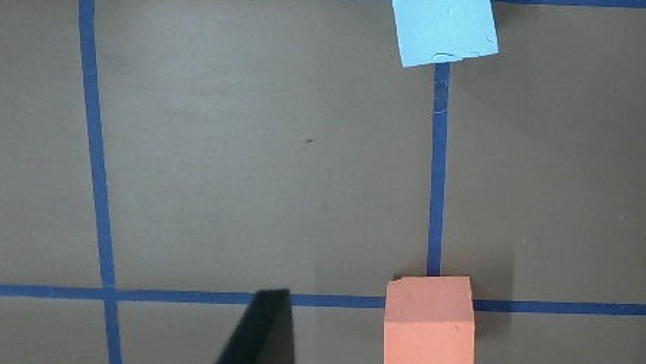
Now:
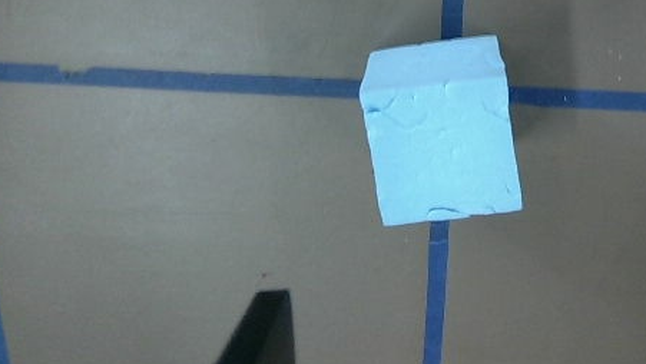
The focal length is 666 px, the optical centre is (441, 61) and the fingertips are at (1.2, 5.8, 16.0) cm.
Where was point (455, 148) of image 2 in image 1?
[451, 8]
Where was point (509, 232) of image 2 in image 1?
[493, 103]
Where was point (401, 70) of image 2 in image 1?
out of view
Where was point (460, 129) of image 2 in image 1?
out of view
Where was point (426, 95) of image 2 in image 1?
out of view
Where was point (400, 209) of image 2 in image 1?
[414, 54]
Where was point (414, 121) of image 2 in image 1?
out of view
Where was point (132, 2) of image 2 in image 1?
out of view
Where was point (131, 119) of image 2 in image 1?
[216, 17]
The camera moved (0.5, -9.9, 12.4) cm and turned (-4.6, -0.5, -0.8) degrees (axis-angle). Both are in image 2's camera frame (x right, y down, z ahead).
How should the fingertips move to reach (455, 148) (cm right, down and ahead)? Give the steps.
In image 1: (451, 8)
Lens distortion: small
Corrected for the turn = (451, 8) rotated by (4.6, 0.5, 0.8) degrees = (458, -46)
Shift in y = -46 - 148 = -194 px
Pixels from centre = -46 - 61 = -107 px
Depth = (focal length × move down - pixels from centre × move ahead) / shift = (666 × (-9.9) - (-107) × 12.4) / (-194) = (-6593.4 - (-1326.8)) / (-194) = -5266.6 / (-194) = 27.1 cm
Right of the camera = (x - centre x) × depth / focal length = (455 - 441) × 27.1 / 666 = 0.6 cm
Down from the camera = (y - centre y) × depth / focal length = (148 - 61) × 27.1 / 666 = 3.5 cm
From the fingertips = (right, down, depth) - fingertips = (0.6, 3.5, 27.1) - (1.2, 5.8, 16.0) = (-0.6, -2.3, 11.1) cm
Between the fingers? no
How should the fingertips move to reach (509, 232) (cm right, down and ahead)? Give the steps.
In image 1: (493, 103)
Lens distortion: small
Corrected for the turn = (493, 103) rotated by (4.6, 0.5, 0.8) degrees = (499, 50)
Shift in y = 50 - 232 = -182 px
Pixels from centre = 50 - 61 = -11 px
Depth = (focal length × move down - pixels from centre × move ahead) / shift = (666 × (-9.9) - (-11) × 12.4) / (-182) = (-6593.4 - (-136.4)) / (-182) = -6457 / (-182) = 35.5 cm
Right of the camera = (x - centre x) × depth / focal length = (509 - 441) × 35.5 / 666 = 3.6 cm
Down from the camera = (y - centre y) × depth / focal length = (232 - 61) × 35.5 / 666 = 9.1 cm
From the fingertips = (right, down, depth) - fingertips = (3.6, 9.1, 35.5) - (1.2, 5.8, 16.0) = (2.4, 3.3, 19.5) cm
Between the fingers? no
